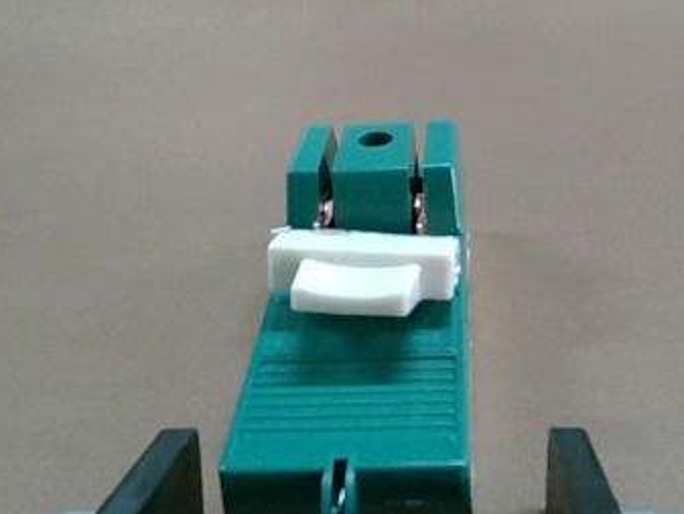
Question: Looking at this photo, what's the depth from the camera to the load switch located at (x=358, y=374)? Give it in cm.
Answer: ~15 cm

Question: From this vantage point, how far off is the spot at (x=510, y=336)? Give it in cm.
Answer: ~20 cm

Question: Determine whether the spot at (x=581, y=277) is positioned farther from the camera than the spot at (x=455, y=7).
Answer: No

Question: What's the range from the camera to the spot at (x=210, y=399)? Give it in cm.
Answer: ~20 cm

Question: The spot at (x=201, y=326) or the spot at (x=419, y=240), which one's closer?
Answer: The spot at (x=419, y=240)

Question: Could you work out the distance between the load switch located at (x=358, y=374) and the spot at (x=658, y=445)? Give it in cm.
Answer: ~7 cm

